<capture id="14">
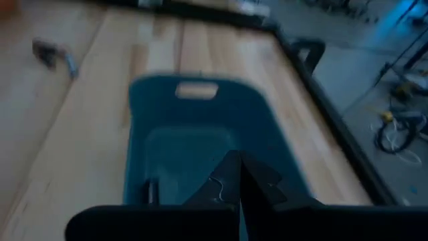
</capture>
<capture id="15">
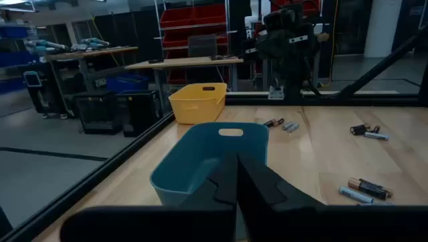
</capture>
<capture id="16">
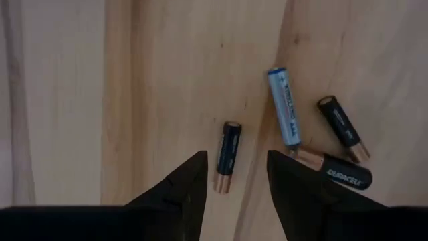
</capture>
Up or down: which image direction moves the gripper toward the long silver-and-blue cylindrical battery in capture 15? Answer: down
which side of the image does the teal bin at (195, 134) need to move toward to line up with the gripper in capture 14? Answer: right
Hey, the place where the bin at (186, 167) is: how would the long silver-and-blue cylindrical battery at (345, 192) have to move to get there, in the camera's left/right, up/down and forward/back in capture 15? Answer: 246mm to the left, 29mm up, 46mm forward
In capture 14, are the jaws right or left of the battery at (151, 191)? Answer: right
